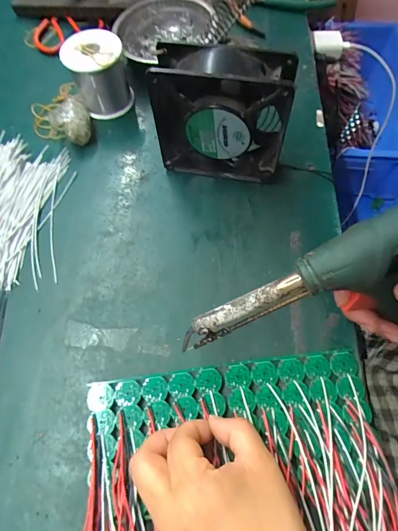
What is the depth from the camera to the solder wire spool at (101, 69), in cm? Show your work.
Opposite edges: (87, 29), (109, 119)
Real span parallel to the image plane ≈ 10.7 cm
Span in the image = √((109 − 87)² + (119 − 29)²) = 93 px
Focal length ≈ 340 px
Distance from the camera = focal length × real span / span in the image = 340 × 10.7 / 93 = 39.1 cm
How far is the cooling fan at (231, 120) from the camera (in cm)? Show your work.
Opposite edges: (148, 92), (295, 92)
Real span parallel to the image plane ≈ 13.8 cm
Span in the image = 295 − 148 = 147 px
Distance from the camera = focal length × real span / span in the image = 340 × 13.8 / 147 = 31.9 cm
